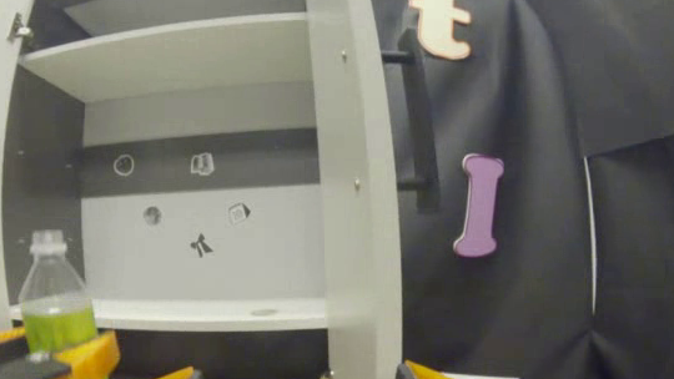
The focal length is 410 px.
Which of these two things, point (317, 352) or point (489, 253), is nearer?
point (317, 352)

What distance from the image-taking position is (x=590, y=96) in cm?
95.2

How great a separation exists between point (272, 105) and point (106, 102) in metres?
0.369

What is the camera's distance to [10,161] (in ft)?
1.539

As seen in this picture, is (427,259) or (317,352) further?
(427,259)

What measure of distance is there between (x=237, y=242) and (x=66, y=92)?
1.621 feet

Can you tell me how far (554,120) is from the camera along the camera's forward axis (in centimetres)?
103.5

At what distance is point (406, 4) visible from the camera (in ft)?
3.716

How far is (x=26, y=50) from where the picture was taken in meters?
0.475

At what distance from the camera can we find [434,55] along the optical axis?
1.080m

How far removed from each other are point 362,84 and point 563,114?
42.23 inches

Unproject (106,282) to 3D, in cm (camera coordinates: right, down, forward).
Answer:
(-47.8, 21.7, 71.5)

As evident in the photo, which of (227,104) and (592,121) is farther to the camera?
(592,121)

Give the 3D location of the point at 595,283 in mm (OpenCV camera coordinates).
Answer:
(751, 281, 941)

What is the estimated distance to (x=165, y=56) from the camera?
0.585 meters

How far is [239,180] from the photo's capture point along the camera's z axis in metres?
0.776

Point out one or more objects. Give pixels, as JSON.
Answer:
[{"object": "bottle", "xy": [56, 308]}]

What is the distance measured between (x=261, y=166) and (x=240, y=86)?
0.198 m
